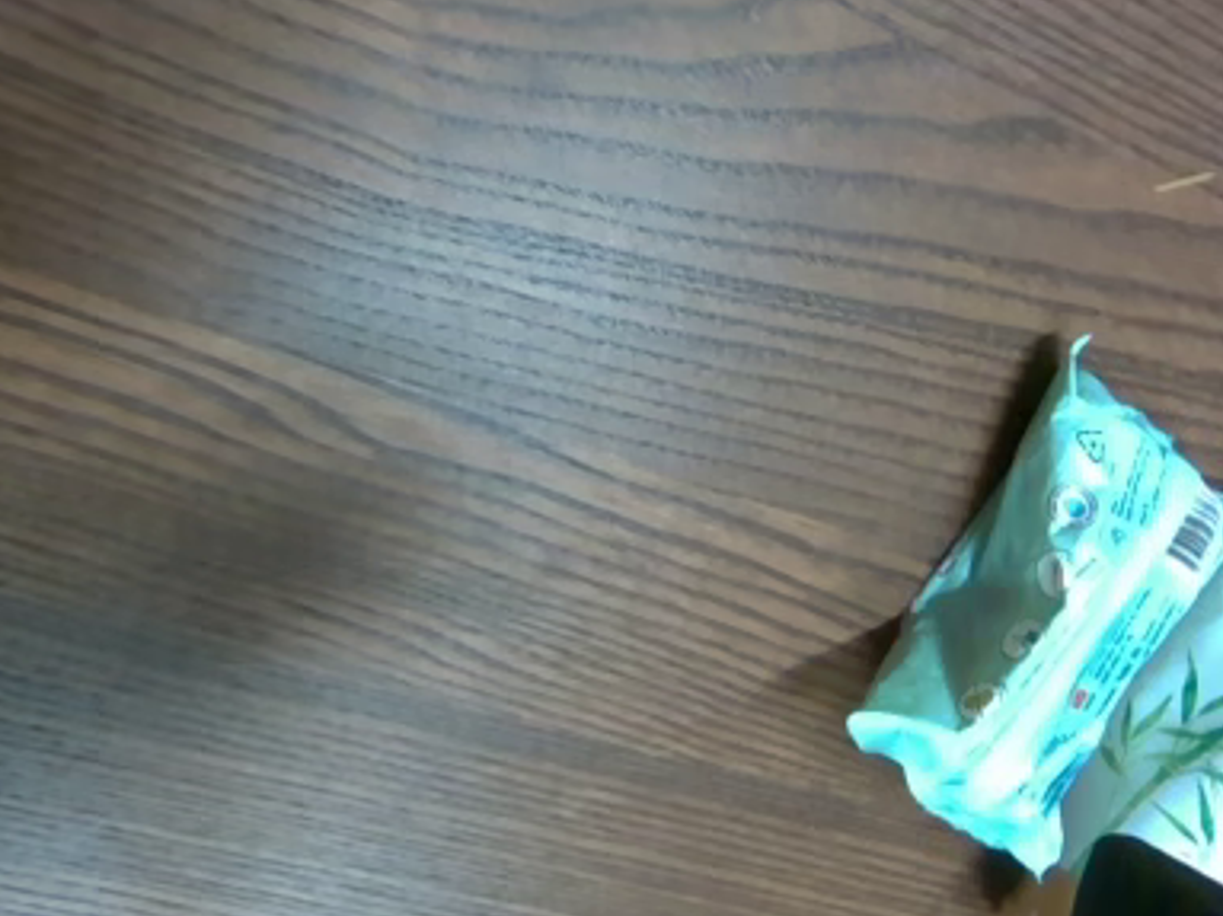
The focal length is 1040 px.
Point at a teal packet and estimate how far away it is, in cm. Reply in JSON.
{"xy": [1064, 585], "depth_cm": 25.8}
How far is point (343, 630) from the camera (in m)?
0.254
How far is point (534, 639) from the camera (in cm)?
26.6
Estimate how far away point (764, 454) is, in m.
0.269
